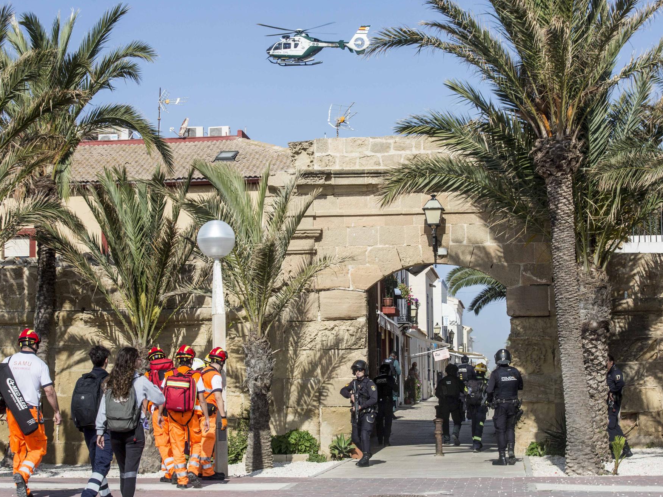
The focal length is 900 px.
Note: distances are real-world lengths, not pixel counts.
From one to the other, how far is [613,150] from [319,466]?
646 centimetres

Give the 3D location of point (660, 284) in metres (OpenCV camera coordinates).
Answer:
(5.27, 0.58, 14.44)

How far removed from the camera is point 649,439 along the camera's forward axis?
14311 millimetres

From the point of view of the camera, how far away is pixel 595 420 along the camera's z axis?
12.1 metres

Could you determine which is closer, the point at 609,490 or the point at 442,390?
the point at 609,490

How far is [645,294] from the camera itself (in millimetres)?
14469

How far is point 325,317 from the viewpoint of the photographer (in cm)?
1512

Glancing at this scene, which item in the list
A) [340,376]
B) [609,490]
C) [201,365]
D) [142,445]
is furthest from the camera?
[340,376]

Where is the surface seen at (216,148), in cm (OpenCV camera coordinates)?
(-417, -365, 3268)

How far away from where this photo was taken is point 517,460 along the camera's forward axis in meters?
13.9

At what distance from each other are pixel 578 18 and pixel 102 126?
7747mm

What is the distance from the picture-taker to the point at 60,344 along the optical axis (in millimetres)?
15671

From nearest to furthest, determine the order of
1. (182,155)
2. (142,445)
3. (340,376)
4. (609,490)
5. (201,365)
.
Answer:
(142,445), (609,490), (201,365), (340,376), (182,155)

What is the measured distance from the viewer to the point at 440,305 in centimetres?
7107

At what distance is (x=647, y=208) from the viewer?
12.7 m

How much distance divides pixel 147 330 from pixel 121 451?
6151mm

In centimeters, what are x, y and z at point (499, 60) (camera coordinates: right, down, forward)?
(227, -254, 1216)

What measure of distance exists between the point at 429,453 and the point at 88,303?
643 centimetres

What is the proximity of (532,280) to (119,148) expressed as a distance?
71.3ft

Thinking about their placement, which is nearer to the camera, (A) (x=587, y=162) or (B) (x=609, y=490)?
(B) (x=609, y=490)

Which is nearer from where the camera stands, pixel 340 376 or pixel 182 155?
pixel 340 376

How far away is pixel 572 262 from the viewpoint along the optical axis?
11974mm

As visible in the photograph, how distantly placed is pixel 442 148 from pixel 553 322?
3.41 metres
